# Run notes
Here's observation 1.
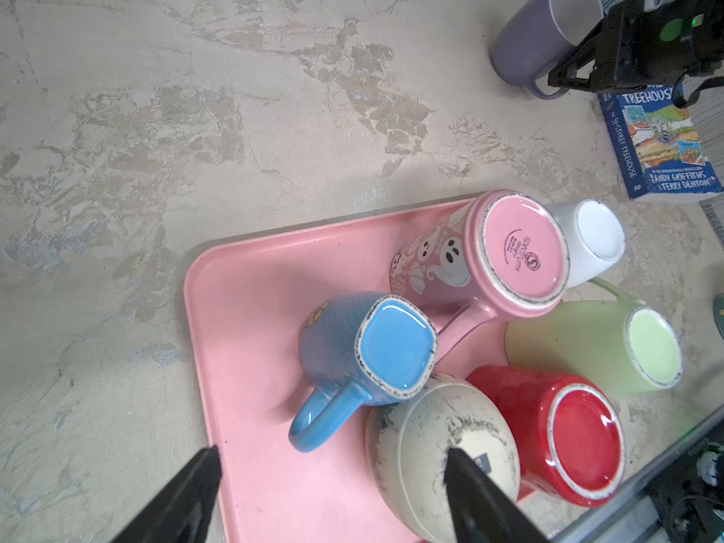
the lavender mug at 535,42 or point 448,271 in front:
point 448,271
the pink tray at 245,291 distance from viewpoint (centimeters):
25.4
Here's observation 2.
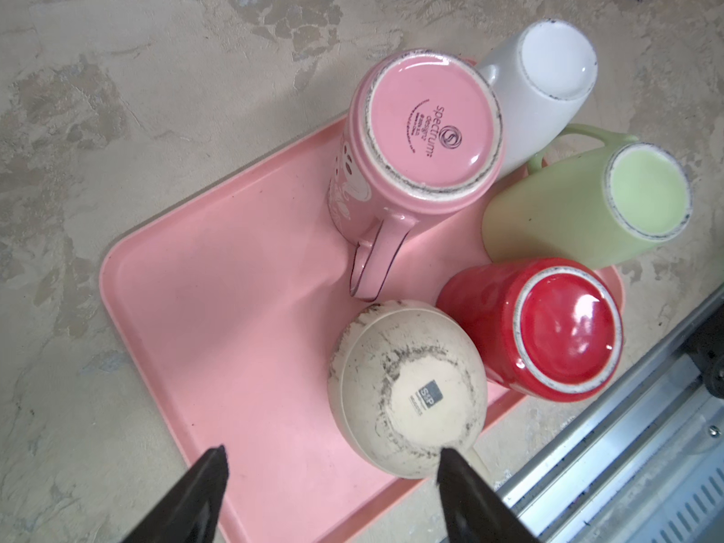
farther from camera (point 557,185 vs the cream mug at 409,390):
point 557,185
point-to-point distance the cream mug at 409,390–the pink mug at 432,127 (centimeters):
13.1
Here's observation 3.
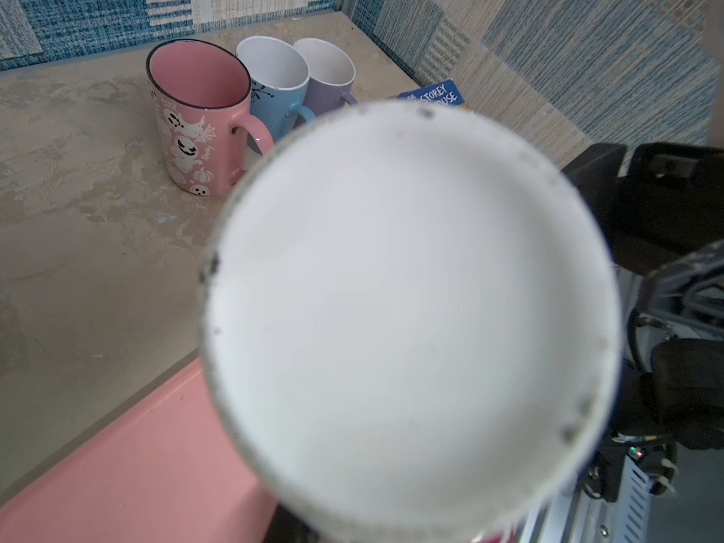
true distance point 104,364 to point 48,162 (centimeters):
21.6
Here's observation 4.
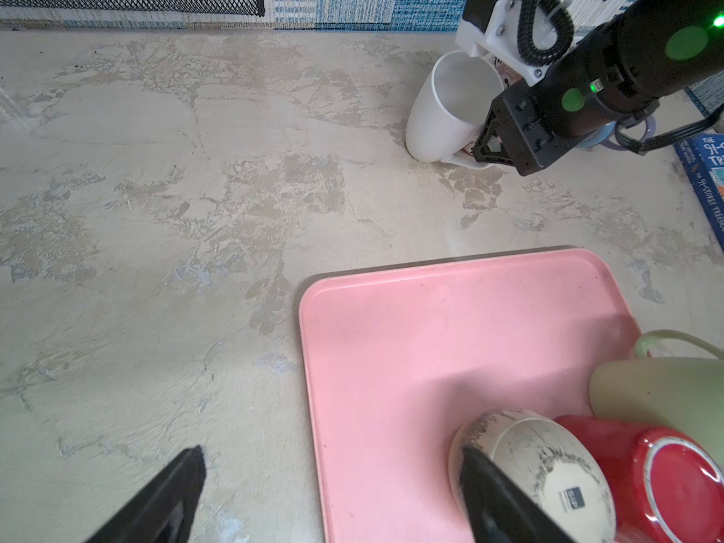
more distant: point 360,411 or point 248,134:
point 248,134
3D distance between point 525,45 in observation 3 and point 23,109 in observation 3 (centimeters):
71.4
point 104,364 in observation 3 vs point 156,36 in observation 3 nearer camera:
point 104,364 in observation 3
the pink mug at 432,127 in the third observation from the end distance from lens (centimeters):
16.2
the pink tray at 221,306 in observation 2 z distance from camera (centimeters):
23.5
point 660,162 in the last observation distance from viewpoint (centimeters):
51.7
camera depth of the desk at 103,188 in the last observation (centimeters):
30.1
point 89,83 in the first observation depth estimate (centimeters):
24.6
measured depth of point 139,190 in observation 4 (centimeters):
31.0
